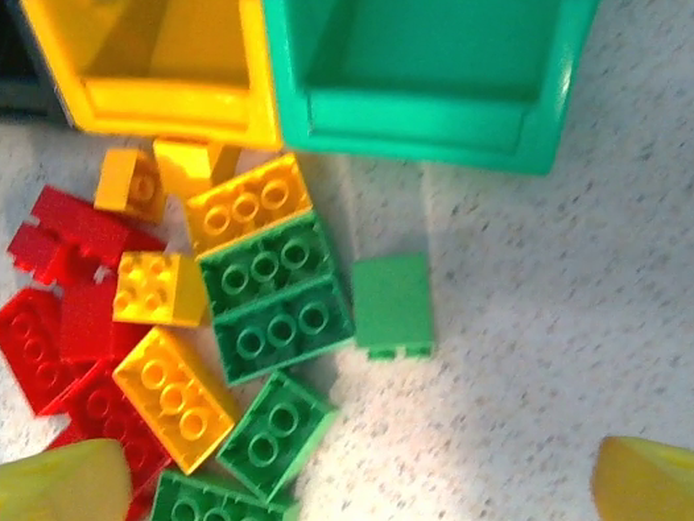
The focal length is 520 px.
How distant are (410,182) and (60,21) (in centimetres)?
18.5

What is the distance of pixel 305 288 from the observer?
0.235 m

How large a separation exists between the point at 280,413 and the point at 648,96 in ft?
0.728

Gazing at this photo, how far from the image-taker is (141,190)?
0.276 metres

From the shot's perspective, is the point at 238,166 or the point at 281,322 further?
the point at 238,166

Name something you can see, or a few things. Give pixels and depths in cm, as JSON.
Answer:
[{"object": "green bin", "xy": [430, 50], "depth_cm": 26.4}]

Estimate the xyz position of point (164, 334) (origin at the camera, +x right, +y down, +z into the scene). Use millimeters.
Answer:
(-88, 36, 250)

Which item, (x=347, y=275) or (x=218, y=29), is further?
(x=218, y=29)

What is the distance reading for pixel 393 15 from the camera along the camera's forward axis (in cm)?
27.4

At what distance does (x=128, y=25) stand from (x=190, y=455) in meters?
0.231

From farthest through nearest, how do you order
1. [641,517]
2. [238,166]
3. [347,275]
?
[238,166]
[347,275]
[641,517]

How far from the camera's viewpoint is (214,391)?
24.2 centimetres

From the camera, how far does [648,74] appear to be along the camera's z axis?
23.8 cm

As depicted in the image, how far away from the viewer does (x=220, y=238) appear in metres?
0.255

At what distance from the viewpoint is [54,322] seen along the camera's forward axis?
0.272m

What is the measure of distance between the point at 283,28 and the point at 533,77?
12.2cm

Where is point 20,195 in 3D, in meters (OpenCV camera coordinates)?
(-0.203, -0.040, 0.321)

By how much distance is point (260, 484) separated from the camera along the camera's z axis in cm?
22.2
